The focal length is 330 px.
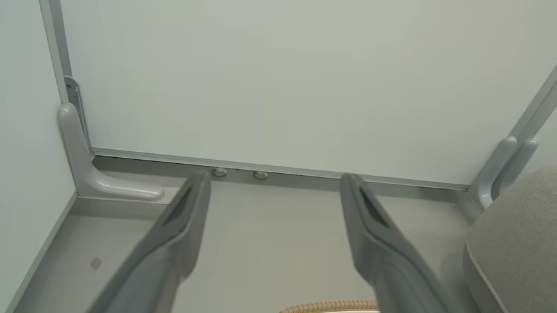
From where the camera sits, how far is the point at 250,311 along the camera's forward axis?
54.1 cm

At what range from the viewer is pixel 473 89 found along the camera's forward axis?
68.7cm

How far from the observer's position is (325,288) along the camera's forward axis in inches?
23.88

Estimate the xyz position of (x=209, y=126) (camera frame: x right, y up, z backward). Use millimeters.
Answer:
(-144, 62, -673)

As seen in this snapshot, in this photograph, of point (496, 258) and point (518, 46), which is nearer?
point (496, 258)

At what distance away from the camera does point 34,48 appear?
1.303 ft

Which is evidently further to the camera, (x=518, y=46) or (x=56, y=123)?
(x=518, y=46)

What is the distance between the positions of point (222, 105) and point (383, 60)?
0.323m

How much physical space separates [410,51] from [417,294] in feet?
2.106

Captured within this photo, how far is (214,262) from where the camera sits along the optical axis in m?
0.603

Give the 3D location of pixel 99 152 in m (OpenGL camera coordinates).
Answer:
(-0.387, 0.009, -0.681)

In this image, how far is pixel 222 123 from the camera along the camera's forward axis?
67.0 cm

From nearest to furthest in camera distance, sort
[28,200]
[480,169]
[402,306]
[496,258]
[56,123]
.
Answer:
[402,306]
[28,200]
[56,123]
[496,258]
[480,169]

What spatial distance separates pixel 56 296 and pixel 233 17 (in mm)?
544

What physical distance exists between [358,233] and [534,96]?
33.04 inches

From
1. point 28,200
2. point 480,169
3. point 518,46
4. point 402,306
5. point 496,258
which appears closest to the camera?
point 402,306

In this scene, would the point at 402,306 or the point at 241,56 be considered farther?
the point at 241,56

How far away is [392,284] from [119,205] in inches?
27.34

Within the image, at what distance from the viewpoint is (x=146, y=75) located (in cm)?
59.3

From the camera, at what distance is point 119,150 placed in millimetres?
682

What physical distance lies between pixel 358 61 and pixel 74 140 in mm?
519

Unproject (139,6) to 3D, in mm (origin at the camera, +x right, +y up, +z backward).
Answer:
(-228, 246, -523)

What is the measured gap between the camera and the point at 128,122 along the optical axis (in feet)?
2.118
